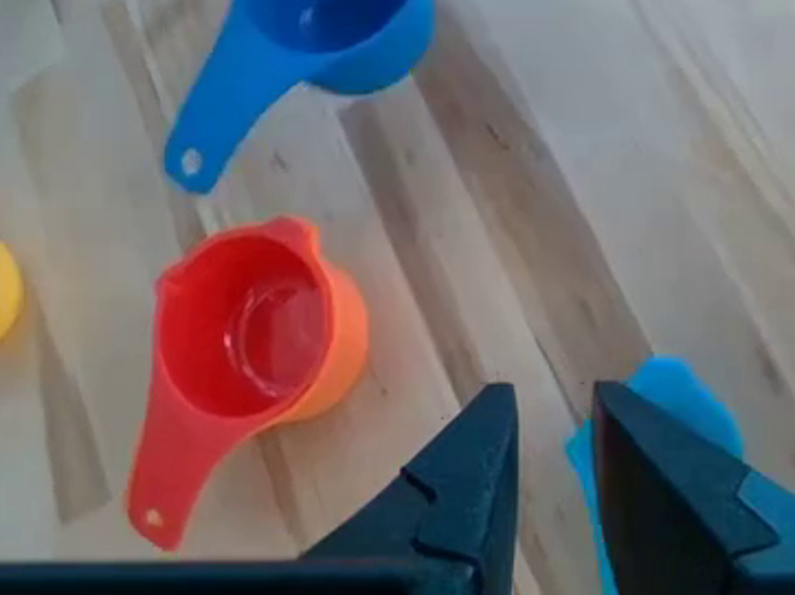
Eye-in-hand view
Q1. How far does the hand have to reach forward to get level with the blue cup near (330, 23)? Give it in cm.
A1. Approximately 21.1 cm.

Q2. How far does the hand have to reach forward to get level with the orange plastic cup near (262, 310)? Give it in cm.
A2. Approximately 21.6 cm.

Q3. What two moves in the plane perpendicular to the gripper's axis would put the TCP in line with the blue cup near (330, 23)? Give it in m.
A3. The alignment correction needed for the blue cup near (330, 23) in the end effector's frame is 0.077 m to the left and 0.057 m up.

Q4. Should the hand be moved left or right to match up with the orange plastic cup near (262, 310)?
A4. Left, I think.

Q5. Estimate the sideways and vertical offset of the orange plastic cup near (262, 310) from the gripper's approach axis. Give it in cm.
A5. You'd move 12.0 cm to the left and 7.1 cm down.

